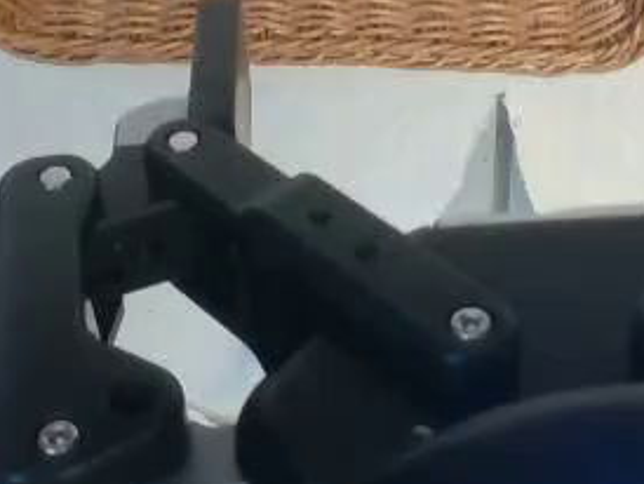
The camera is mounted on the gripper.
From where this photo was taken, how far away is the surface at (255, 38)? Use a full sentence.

Relative to the camera, the surface at (255, 38) sits at a depth of 24.1 in.

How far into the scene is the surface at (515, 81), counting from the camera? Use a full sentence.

The camera's distance to the surface at (515, 81) comes out to 27.4 in.

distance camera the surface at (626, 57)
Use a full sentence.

The z-distance from the camera to the surface at (626, 57) is 23.8 in.

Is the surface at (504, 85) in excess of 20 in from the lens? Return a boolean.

true

